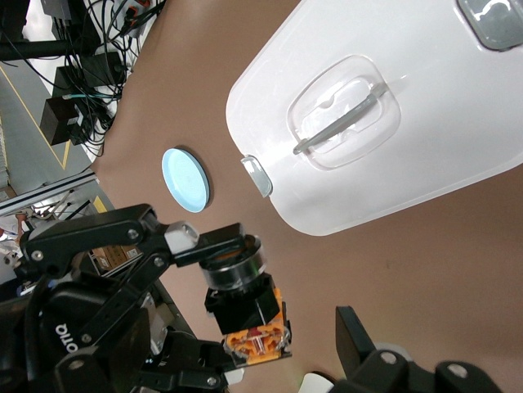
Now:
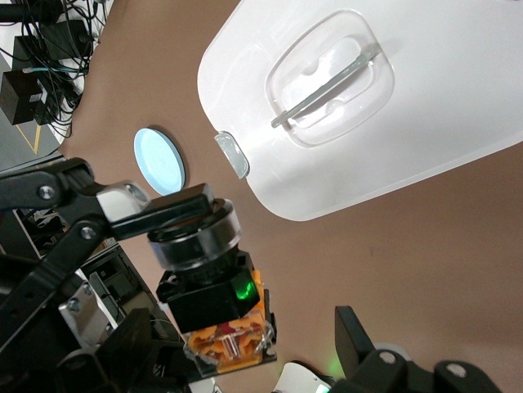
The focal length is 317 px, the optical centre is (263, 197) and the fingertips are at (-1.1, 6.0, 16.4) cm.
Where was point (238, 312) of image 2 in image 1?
[263, 320]
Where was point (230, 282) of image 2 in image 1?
[258, 299]
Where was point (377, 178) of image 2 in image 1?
[389, 197]
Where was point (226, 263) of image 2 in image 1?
[256, 284]
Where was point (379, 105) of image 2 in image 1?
[388, 134]
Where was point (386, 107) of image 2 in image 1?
[394, 136]
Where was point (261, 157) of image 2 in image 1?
[283, 178]
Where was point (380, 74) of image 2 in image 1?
[388, 109]
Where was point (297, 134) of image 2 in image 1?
[315, 159]
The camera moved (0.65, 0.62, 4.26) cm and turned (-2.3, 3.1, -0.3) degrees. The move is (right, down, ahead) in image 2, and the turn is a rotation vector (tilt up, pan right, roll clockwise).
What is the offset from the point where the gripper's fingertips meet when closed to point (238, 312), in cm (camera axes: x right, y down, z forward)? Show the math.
Match in image 1: (263, 320)
Lens distortion: small, but the shift is too small to rely on once the turn is undone
Estimated depth ≈ 17.7 cm
Right of the camera = (x - centre x) · depth / focal length = (238 - 263) · 17.7 / 317 = -1.4 cm
Down from the camera = (y - centre y) · depth / focal length = (312 - 197) · 17.7 / 317 = 6.4 cm
Offset = (right, down, depth) - fingertips = (-1.4, 6.4, 17.7) - (-1.1, 6.0, 16.4) = (-0.3, 0.4, 1.3) cm
Would the fingertips close on that exact spot? maybe
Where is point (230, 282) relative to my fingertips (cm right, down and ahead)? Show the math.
Match in image 1: (258, 299)
Lens distortion: too large to triangulate
Estimated depth ≈ 17.2 cm
Right of the camera = (x - centre x) · depth / focal length = (230 - 263) · 17.2 / 317 = -1.8 cm
Down from the camera = (y - centre y) · depth / focal length = (282 - 197) · 17.2 / 317 = 4.6 cm
Offset = (right, down, depth) - fingertips = (-1.8, 4.6, 17.2) - (-1.1, 6.0, 16.4) = (-0.7, -1.4, 0.8) cm
Would the fingertips close on that exact spot? maybe
